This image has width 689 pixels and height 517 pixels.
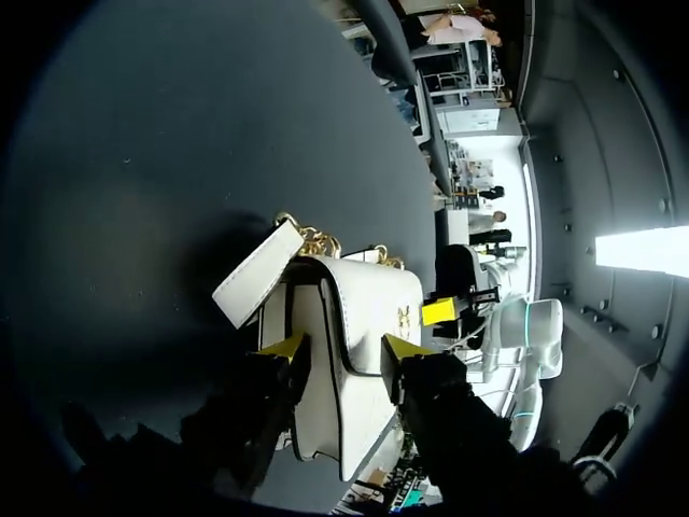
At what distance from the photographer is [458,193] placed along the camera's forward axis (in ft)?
15.643

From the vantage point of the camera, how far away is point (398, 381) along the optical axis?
0.080m

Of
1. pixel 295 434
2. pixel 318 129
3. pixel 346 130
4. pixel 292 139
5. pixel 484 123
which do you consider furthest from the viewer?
pixel 484 123

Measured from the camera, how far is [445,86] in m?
3.081

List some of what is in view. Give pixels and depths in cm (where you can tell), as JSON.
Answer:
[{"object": "bag", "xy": [345, 311], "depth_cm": 10.2}, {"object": "gold chain", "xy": [312, 234]}, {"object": "gold clasp", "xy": [406, 315], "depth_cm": 18.7}]

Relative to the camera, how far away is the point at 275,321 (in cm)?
11.4

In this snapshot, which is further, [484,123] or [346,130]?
[484,123]

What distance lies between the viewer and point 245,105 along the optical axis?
0.110 metres

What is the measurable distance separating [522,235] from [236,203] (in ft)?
20.418

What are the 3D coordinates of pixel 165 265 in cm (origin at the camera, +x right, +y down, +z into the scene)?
(-7.9, 0.4, 7.8)

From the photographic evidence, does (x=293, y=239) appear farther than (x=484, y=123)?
No

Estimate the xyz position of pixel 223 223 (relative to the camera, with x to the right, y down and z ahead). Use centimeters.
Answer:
(-6.3, -1.7, 10.7)

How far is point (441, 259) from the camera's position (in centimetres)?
32.7

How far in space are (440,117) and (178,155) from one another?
17.498ft

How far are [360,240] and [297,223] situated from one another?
0.328 ft

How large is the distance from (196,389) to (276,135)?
0.162m

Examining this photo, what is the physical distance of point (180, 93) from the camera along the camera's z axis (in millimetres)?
71

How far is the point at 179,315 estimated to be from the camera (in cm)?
8.3
